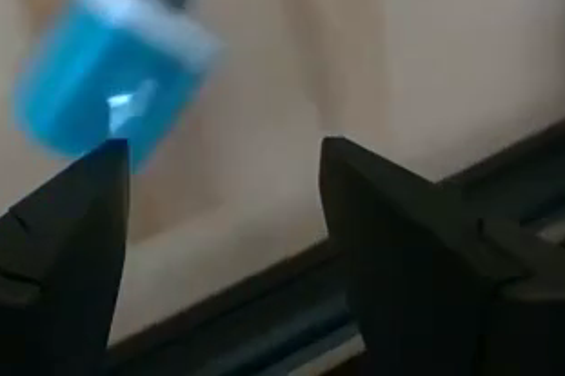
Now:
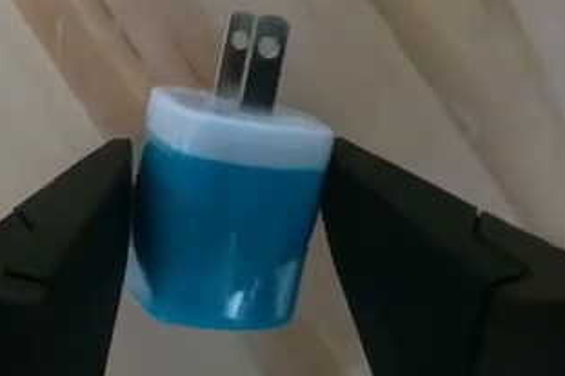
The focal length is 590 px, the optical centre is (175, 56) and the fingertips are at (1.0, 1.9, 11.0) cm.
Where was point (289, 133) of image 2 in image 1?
[192, 29]
